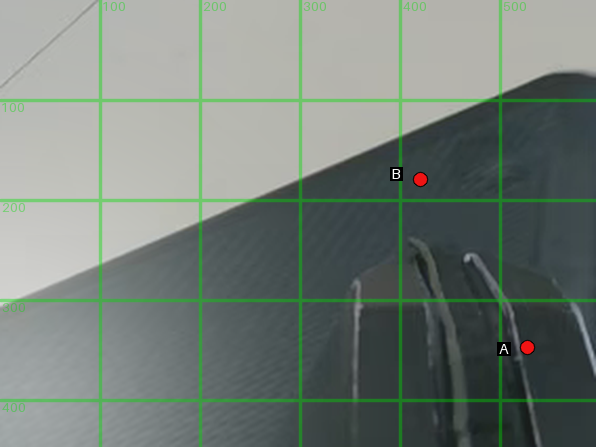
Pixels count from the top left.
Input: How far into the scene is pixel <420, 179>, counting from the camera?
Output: ~133 mm.
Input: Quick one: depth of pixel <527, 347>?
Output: ~66 mm.
